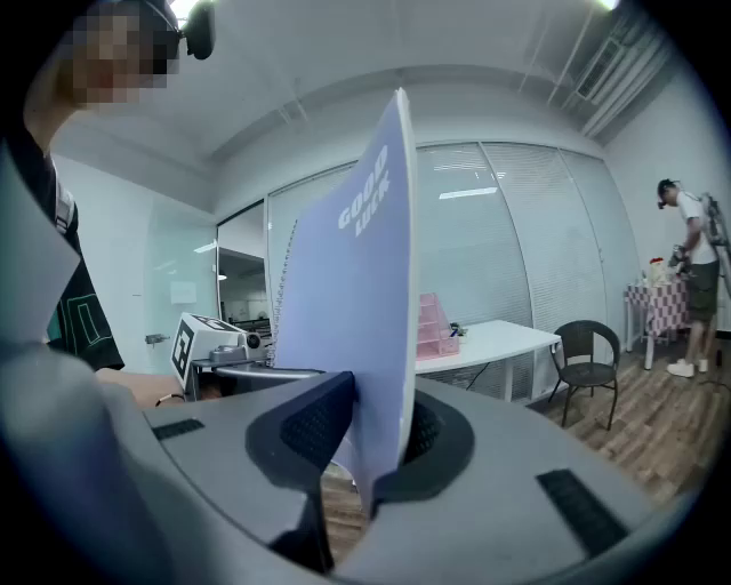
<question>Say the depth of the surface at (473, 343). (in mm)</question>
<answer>767</answer>
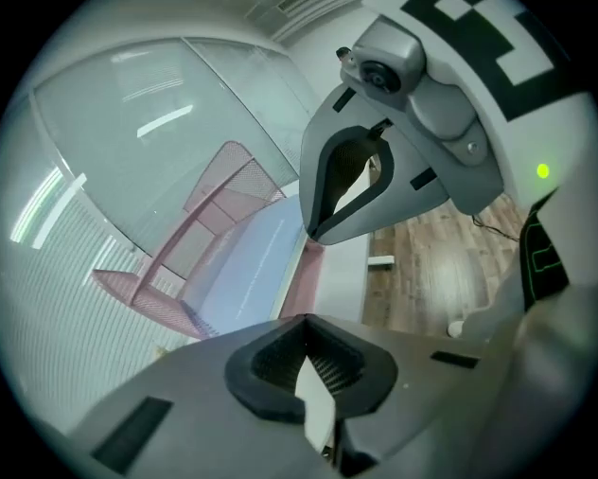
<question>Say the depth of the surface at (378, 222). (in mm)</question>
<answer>102</answer>
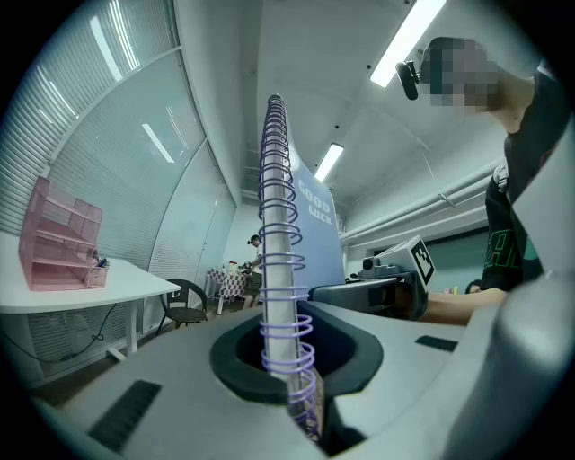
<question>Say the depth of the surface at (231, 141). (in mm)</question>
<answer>1957</answer>
